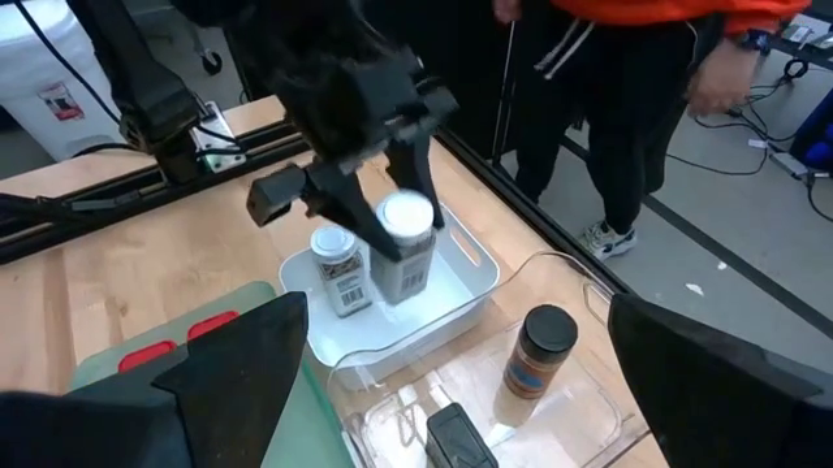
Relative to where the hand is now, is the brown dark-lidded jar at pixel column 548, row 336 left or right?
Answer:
Right, as far as I can tell.
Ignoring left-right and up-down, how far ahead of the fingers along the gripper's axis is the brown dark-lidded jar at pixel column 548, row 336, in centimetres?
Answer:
Approx. 20.1 centimetres.
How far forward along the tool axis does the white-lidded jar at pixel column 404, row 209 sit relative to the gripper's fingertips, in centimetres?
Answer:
About 21.6 centimetres, forward only.
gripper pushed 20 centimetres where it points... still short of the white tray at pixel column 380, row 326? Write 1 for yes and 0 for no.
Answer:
1
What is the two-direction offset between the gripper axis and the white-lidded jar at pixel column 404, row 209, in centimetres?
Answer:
In gripper coordinates, pointing the fingers straight at the white-lidded jar at pixel column 404, row 209 calls for a shift of 2.2 centimetres to the left and 4.0 centimetres down.
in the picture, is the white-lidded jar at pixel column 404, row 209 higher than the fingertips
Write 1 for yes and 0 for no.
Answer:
1.
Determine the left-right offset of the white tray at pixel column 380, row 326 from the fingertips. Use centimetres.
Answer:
My estimate is 5.4 centimetres to the left.
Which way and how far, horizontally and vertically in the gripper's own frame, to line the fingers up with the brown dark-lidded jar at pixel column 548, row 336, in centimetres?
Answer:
You'd move 9.6 centimetres to the right and 14.4 centimetres down.
